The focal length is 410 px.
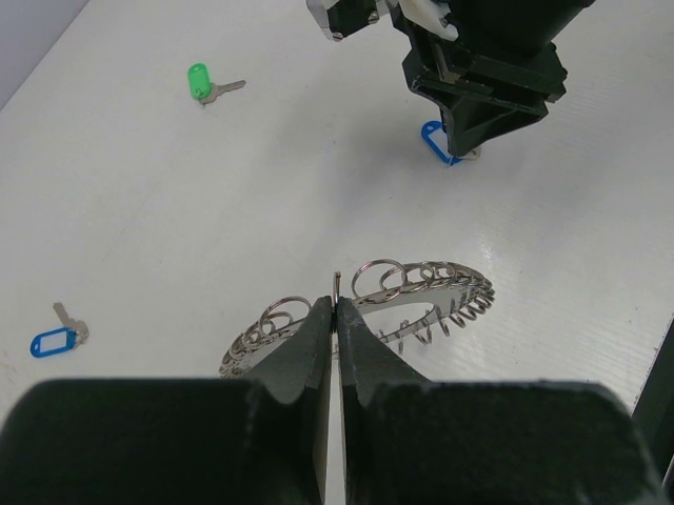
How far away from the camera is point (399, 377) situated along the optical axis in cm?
7.9

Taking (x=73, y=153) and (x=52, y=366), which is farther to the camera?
(x=73, y=153)

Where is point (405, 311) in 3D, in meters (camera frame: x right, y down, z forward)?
(0.052, 0.042, 0.326)

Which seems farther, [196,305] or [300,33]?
[300,33]

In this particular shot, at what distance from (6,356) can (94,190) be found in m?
0.18

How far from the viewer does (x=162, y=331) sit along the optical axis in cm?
36.3

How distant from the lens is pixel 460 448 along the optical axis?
31 mm

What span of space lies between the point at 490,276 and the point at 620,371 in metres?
0.11

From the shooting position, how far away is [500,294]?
0.32 metres

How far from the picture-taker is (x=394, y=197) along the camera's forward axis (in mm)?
357

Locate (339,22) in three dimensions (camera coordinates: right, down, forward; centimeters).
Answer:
(0.0, -11.5, 20.0)

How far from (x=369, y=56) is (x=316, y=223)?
181 millimetres

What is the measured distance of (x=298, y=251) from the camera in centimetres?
35.9

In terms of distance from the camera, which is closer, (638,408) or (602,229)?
(638,408)

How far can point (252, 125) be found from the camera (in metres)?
0.41

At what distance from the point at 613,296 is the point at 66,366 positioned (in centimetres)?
46.0

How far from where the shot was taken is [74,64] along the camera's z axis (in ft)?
1.59
